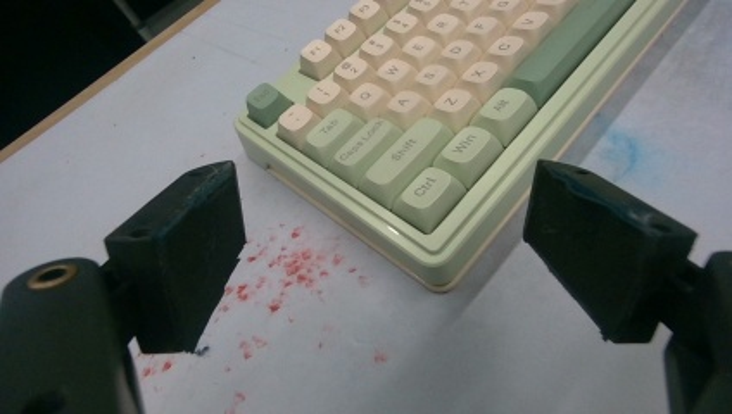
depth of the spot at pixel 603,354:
0.114 m
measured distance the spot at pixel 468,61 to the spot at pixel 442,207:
0.077 m
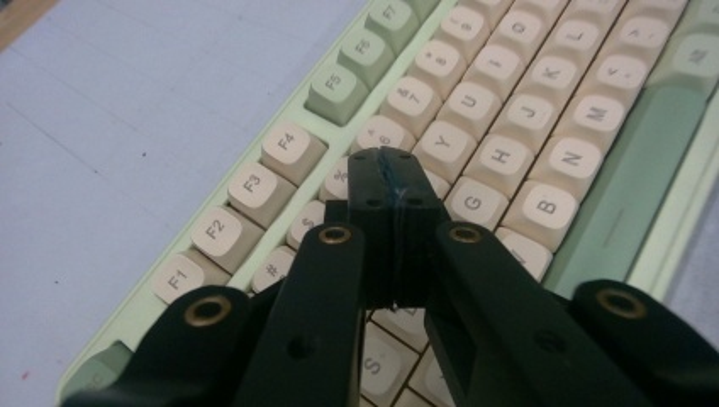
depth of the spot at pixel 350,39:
0.140 m
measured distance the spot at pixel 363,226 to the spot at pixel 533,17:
0.113 m
